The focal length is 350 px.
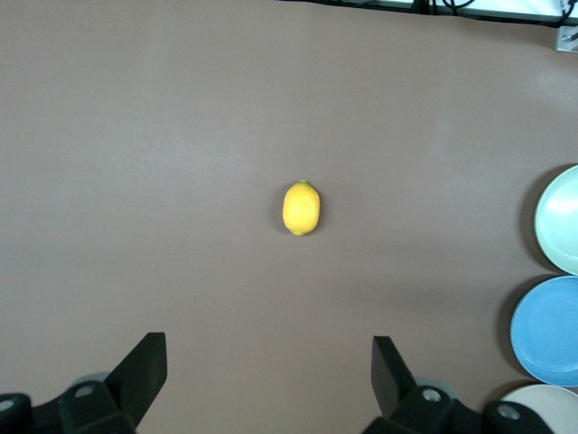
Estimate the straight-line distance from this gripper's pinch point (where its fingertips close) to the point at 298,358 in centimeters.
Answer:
52.0

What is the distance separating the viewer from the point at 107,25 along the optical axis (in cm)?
61.2

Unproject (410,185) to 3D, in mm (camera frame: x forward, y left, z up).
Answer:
(620, -210, 62)

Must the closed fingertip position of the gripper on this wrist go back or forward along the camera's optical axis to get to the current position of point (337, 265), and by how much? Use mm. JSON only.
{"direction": "forward", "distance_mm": 469}

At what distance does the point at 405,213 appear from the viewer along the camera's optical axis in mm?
624

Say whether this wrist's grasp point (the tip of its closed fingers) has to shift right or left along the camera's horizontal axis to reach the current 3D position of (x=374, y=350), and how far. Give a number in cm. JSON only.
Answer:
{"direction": "right", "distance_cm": 4.5}

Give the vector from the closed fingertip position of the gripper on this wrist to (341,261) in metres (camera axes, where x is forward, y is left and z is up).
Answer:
(0.468, -0.100, -0.011)

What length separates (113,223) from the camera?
63.7cm

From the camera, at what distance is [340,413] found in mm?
652

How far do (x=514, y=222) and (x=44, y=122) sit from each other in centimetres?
86.4

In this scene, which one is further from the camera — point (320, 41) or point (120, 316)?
point (120, 316)

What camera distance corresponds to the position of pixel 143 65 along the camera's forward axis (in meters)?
0.616

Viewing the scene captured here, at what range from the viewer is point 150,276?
0.642 metres

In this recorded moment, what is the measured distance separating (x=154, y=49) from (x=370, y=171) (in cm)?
43.8

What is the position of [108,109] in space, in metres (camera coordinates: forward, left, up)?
(0.623, 0.328, 0.199)

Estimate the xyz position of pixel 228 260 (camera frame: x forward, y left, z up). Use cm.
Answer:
(63.7, 11.6, -7.2)

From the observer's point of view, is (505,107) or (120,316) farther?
(120,316)

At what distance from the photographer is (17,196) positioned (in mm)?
637

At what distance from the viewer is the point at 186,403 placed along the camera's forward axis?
0.658 m

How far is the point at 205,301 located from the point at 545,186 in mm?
644

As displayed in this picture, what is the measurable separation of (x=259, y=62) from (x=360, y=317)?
1.607 feet

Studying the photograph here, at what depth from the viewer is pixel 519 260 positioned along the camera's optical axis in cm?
62.5

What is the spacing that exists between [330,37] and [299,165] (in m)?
0.227

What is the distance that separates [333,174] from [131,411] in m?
0.539
